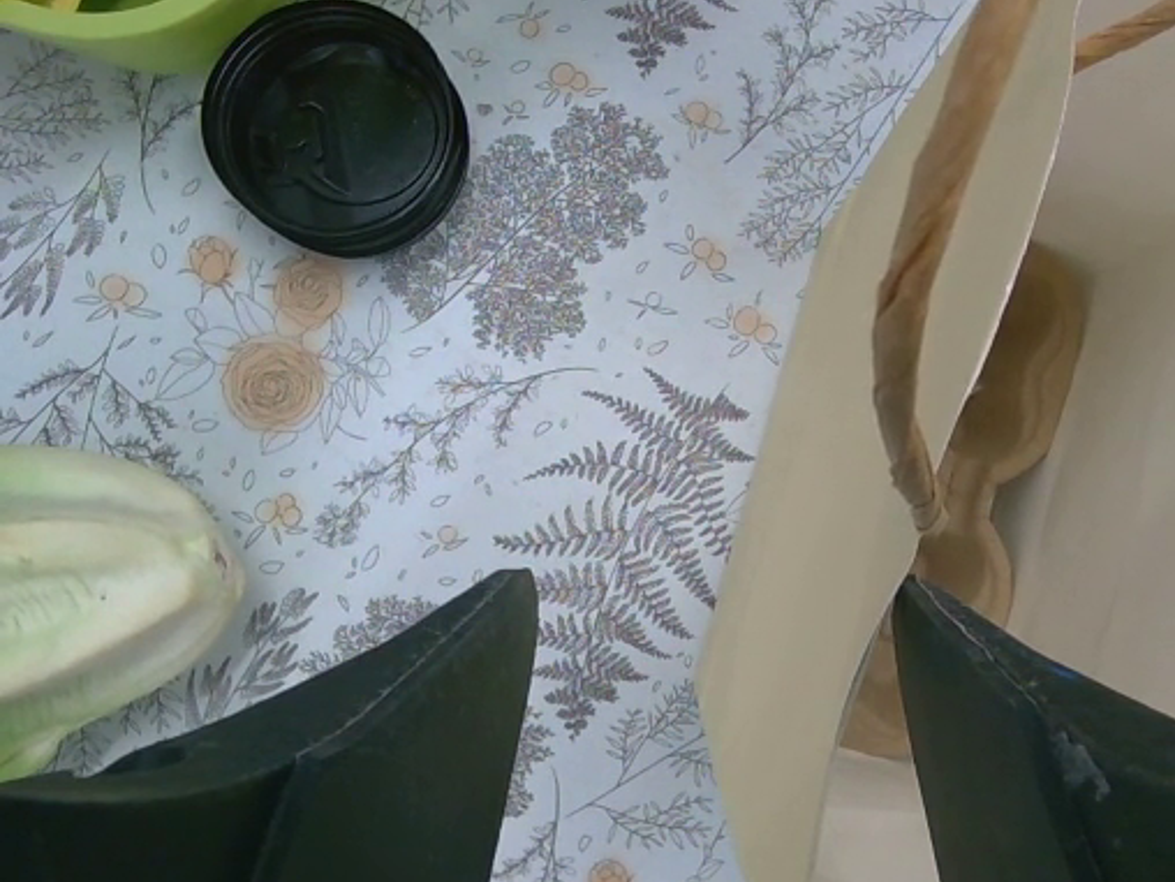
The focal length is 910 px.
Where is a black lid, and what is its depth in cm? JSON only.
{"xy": [331, 116], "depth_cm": 34.8}
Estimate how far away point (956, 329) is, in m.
0.144
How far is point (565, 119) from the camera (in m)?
0.390
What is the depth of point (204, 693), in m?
0.360
